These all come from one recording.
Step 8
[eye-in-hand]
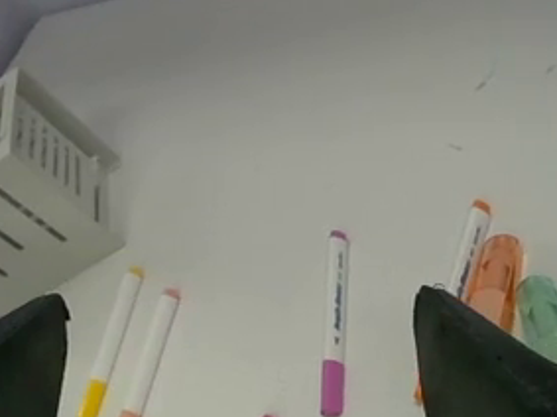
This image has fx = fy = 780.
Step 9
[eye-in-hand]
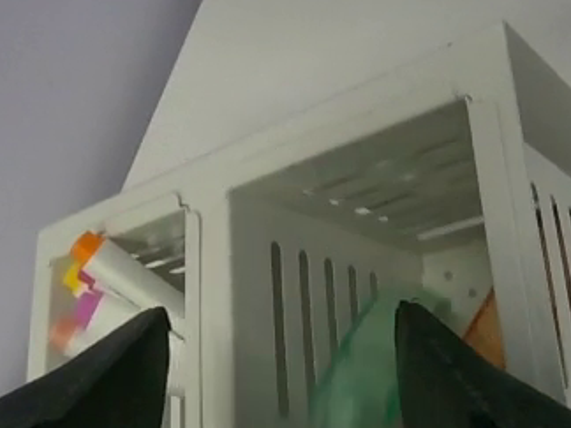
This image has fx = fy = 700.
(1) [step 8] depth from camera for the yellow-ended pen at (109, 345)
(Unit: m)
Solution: 0.560 m.
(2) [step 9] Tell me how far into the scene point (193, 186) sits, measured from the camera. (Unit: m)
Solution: 0.210 m.
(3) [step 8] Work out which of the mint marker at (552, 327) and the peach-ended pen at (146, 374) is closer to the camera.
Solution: The mint marker.
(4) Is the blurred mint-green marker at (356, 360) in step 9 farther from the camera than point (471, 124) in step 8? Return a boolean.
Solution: False
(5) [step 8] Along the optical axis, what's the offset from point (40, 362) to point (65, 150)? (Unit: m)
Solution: 0.497 m.
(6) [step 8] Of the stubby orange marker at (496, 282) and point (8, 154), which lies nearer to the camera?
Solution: The stubby orange marker at (496, 282).
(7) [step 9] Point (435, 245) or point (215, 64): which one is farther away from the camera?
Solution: Point (215, 64).
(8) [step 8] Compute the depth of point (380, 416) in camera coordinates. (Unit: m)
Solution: 0.414 m.
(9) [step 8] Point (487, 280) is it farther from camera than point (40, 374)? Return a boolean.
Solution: True
